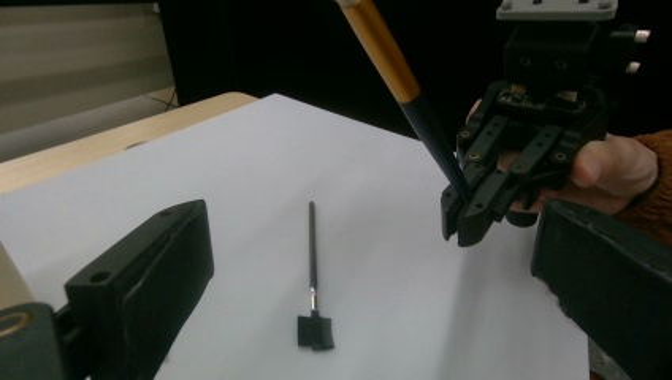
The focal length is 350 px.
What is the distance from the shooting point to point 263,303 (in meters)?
0.26

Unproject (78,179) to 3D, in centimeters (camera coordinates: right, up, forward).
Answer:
(-26.6, 1.1, 35.1)

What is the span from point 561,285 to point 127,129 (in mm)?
558

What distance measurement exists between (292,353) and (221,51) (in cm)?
136.6

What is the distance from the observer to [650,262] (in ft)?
0.20

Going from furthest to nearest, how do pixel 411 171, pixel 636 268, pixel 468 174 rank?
pixel 411 171 → pixel 468 174 → pixel 636 268

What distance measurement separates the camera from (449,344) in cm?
24.6

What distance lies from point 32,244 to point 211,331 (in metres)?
0.17

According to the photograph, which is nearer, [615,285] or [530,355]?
[615,285]

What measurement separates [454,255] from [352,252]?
0.317 feet

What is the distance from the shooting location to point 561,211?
7.9 centimetres

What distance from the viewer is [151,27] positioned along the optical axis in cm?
150.1

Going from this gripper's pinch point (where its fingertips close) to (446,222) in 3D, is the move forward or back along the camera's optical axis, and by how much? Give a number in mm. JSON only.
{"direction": "forward", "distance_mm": 60}

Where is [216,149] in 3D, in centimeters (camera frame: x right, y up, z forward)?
(-15.2, 5.1, 43.3)

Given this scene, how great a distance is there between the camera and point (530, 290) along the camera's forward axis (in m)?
0.30

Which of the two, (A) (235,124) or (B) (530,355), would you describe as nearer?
(B) (530,355)

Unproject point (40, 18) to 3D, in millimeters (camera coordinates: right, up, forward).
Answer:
(-1000, 581, 1155)

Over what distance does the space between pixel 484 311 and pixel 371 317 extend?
93mm

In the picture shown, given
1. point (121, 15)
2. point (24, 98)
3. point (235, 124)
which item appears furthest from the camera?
point (121, 15)

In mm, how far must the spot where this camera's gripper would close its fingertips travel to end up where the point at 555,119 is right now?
153

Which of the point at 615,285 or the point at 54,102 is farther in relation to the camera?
the point at 54,102

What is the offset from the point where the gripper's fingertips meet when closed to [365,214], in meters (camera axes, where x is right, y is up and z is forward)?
(0.020, -0.018, 0.245)

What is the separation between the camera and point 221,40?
4.343ft

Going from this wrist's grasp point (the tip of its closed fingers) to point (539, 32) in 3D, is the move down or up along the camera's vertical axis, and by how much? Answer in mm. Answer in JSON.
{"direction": "up", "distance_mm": 93}

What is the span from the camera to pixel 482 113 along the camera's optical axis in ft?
0.72

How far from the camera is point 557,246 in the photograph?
3.14 inches

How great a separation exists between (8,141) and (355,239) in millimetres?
1745
